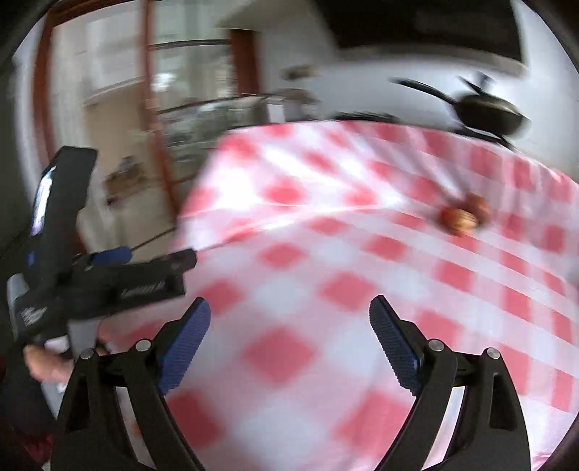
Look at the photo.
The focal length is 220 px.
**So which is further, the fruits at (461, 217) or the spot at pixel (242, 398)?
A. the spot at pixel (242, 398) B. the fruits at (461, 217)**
B

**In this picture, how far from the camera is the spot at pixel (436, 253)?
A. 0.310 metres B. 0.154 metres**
A

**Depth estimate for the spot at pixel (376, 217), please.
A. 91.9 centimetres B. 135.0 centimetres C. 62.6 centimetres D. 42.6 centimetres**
D

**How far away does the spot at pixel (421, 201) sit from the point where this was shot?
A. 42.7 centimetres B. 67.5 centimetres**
A

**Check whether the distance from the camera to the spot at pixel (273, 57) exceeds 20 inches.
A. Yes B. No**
A

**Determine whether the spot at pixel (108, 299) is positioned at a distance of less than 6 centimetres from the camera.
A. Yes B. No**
B

